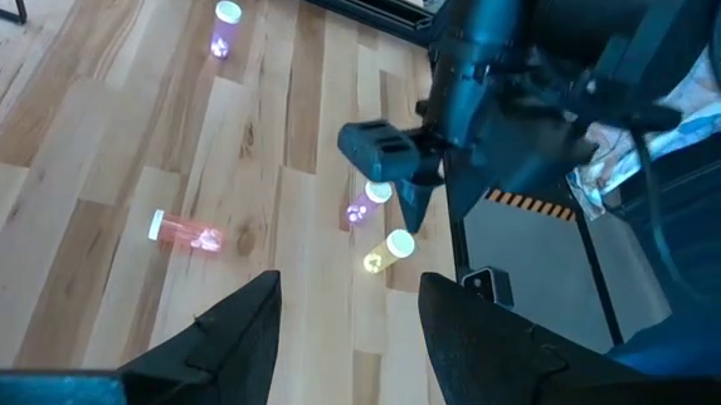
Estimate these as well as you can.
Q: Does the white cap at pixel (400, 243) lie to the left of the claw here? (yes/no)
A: no
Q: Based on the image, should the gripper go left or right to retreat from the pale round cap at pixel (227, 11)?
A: right
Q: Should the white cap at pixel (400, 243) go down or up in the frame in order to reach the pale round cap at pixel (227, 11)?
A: up
